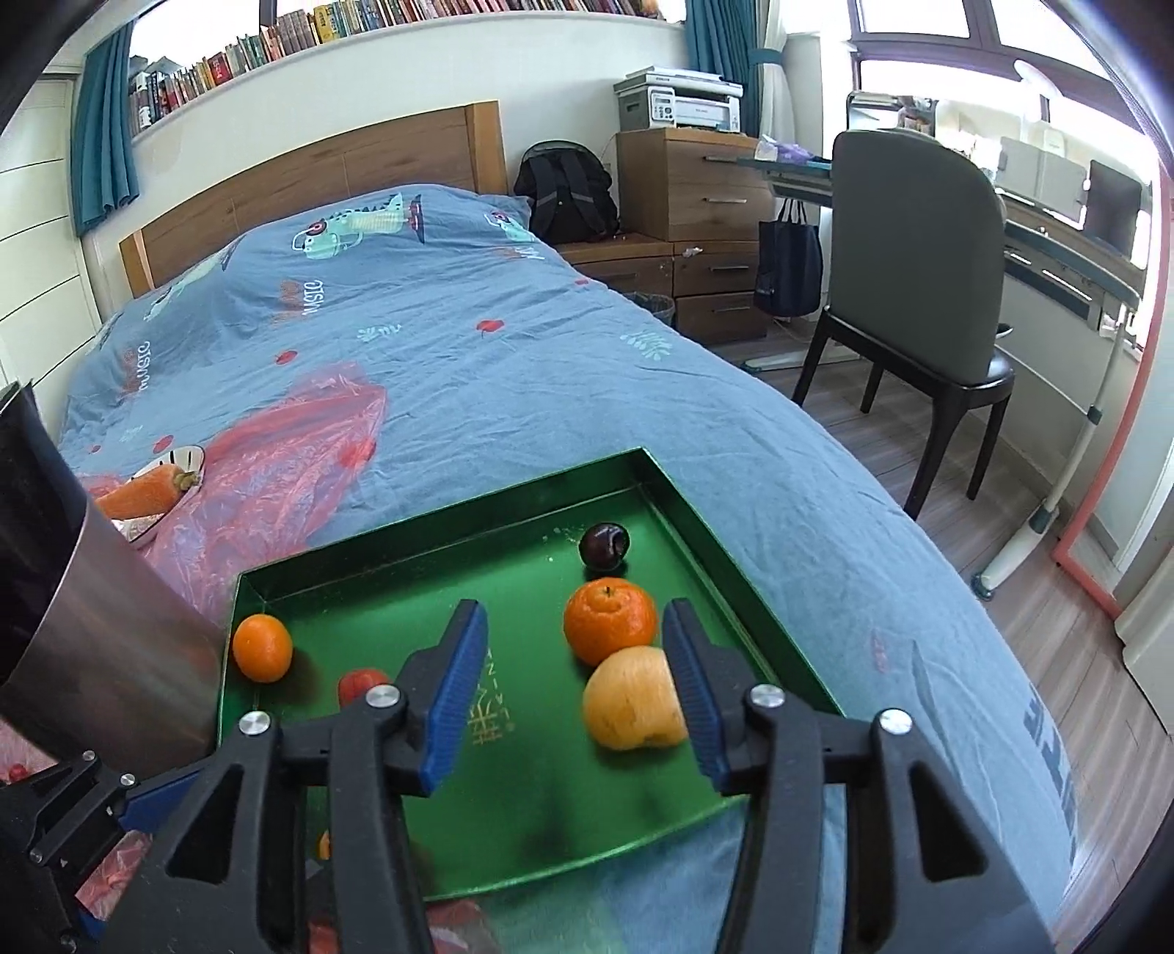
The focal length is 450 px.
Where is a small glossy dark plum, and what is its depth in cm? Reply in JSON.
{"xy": [604, 545], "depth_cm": 25.0}
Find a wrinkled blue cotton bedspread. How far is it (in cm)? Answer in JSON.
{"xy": [513, 366], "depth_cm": 48.9}
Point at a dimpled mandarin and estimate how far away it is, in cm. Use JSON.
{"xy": [608, 621], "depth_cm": 20.1}
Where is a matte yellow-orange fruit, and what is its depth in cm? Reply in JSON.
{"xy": [630, 698], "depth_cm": 16.6}
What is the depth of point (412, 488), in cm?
33.5
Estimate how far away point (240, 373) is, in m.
0.609
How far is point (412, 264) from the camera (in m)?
0.953
